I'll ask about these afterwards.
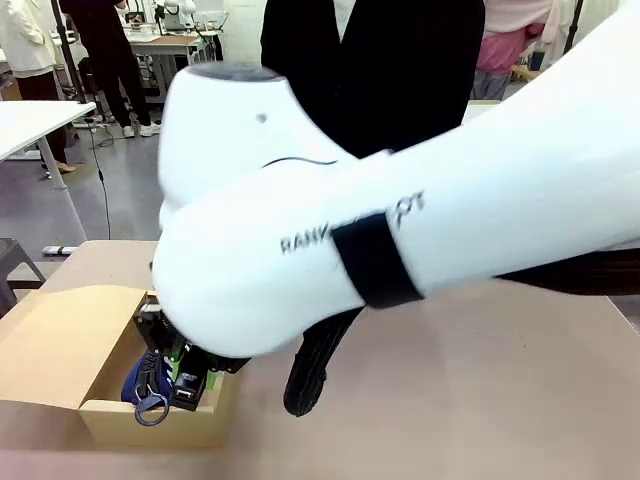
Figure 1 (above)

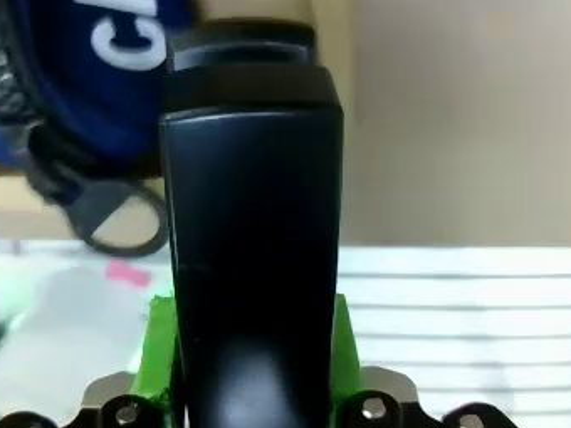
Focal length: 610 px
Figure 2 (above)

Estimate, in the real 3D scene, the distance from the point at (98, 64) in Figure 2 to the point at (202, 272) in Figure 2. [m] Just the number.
0.142
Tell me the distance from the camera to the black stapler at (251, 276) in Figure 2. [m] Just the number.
0.099
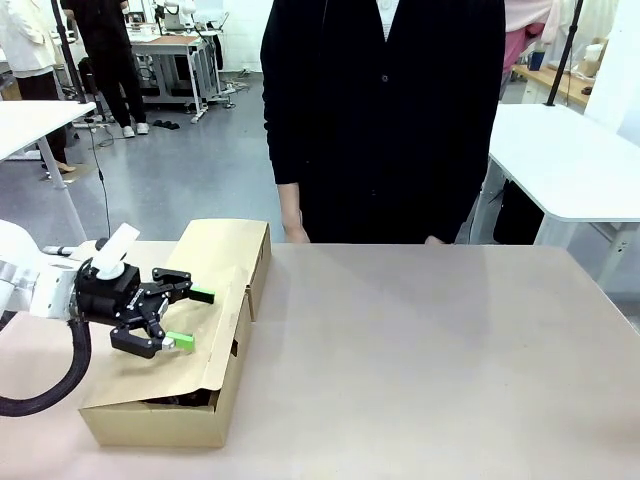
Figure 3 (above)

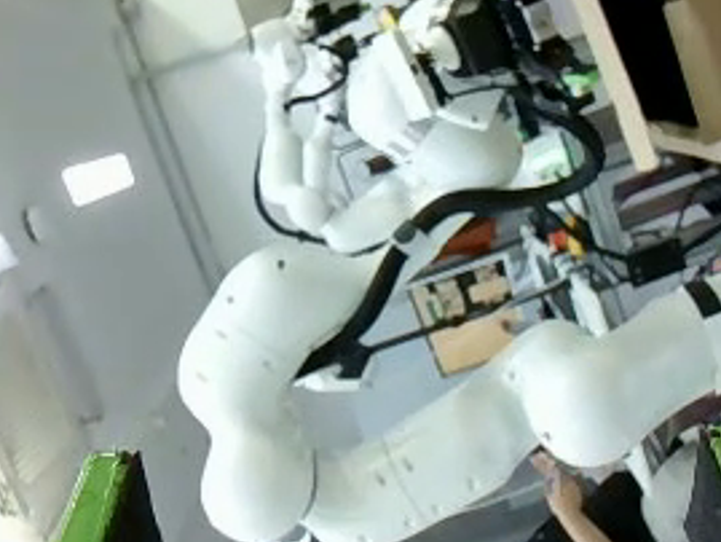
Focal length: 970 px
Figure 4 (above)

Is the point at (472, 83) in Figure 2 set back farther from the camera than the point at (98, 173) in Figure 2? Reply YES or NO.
YES
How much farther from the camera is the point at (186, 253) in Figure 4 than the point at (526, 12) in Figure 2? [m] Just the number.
5.355
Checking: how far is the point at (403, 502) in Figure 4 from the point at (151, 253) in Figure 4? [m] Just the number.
4.258
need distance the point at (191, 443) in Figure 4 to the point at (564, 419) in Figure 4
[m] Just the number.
3.991
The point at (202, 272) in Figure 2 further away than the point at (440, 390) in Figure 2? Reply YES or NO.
NO
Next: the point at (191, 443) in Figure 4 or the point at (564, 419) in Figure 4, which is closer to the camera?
point at (564, 419) in Figure 4
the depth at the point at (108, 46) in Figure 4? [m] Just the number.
5.453
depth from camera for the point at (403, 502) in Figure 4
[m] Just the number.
0.937
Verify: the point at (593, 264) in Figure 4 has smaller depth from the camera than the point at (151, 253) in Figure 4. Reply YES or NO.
YES
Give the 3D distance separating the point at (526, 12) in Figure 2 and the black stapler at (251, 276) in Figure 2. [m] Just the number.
0.209
